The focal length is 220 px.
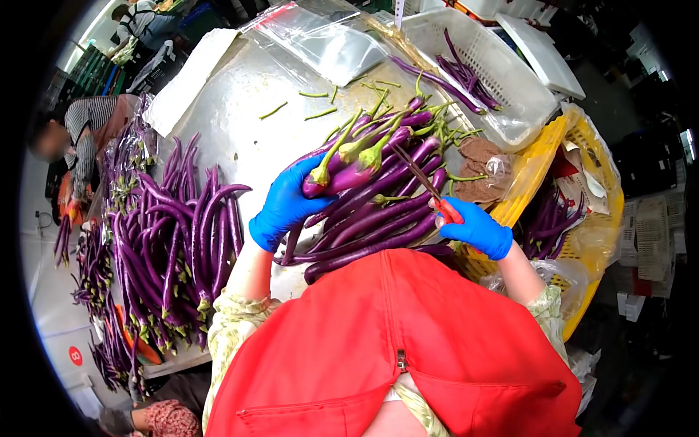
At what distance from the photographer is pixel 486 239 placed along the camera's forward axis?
0.278 meters

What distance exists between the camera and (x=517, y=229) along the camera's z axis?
22.31 inches

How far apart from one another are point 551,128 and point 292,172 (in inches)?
28.60

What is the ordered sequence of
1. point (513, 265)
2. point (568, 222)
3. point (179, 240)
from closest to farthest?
point (513, 265)
point (179, 240)
point (568, 222)

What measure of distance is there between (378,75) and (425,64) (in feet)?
0.483

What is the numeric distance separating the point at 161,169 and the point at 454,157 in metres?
0.909

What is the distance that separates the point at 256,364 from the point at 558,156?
0.986 meters

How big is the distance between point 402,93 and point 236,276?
578 millimetres

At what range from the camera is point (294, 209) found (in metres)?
0.295

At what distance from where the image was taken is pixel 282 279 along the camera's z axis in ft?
1.682

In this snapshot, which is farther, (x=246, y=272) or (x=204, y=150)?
(x=204, y=150)

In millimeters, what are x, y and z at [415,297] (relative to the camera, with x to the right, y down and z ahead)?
(62, 88, 233)

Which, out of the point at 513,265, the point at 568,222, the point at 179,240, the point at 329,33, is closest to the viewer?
the point at 513,265

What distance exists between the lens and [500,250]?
0.896 feet

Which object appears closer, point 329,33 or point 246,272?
point 246,272

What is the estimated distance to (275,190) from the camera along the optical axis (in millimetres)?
292

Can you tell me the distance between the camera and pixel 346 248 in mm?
466

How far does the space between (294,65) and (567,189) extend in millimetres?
1117

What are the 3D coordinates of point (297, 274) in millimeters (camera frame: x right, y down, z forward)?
(-149, 134, 508)

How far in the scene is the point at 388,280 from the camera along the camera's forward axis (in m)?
0.269

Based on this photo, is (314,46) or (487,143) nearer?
(487,143)

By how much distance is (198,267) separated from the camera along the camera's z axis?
434 mm

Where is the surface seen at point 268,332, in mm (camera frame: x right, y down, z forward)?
(-109, 136, 225)
